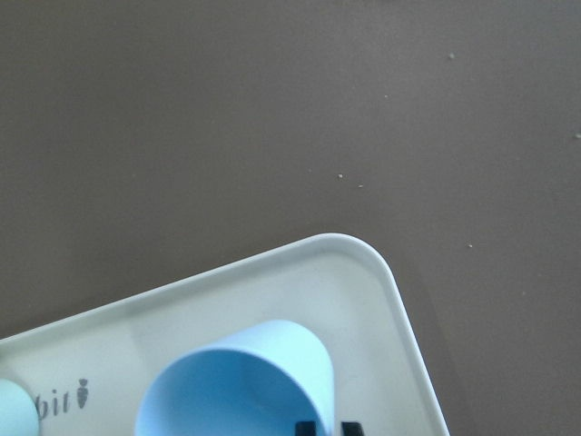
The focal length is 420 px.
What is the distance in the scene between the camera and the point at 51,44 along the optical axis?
0.275m

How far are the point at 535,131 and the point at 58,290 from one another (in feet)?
0.975

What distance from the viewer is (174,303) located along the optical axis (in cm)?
24.8

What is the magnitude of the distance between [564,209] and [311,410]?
0.177 meters

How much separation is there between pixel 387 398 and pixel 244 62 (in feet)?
0.701

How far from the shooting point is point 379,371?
233 mm

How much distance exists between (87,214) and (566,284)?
28.1 centimetres

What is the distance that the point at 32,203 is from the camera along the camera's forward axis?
0.872 feet

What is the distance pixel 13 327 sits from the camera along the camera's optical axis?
259 millimetres

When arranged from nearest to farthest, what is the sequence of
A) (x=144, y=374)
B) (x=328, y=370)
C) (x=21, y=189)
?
(x=328, y=370), (x=144, y=374), (x=21, y=189)

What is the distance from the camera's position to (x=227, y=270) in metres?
0.242

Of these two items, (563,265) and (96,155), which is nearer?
(563,265)

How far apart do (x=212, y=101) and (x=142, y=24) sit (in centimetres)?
7.1

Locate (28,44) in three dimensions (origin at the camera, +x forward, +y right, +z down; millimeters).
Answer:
(276, -174, -114)

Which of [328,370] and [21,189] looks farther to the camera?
[21,189]

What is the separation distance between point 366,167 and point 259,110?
74 mm

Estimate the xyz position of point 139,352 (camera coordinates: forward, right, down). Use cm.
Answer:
(24.8, -9.0, 8.0)

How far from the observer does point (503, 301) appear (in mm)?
231

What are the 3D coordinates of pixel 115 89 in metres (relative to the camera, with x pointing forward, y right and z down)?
(0.267, -0.112, -0.081)

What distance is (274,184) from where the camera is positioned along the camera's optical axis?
0.821 feet

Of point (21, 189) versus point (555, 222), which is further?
point (21, 189)

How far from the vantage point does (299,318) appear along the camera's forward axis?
0.787 ft

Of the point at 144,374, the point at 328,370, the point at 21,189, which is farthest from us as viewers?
the point at 21,189
